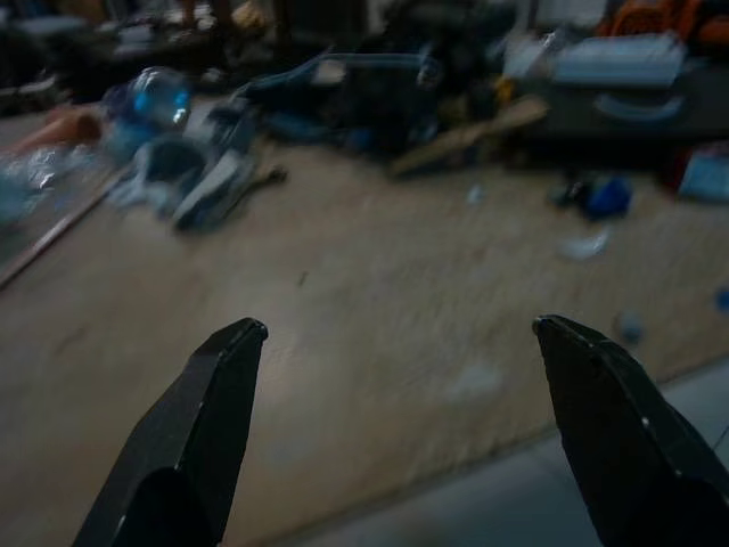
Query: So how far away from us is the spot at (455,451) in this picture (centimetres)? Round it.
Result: 24
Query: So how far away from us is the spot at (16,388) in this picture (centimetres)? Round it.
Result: 29
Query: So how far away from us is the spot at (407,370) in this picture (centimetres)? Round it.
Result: 28
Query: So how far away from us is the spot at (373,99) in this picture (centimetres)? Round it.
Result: 45
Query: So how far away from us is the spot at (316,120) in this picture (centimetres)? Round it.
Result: 56
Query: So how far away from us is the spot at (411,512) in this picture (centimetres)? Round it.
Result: 22
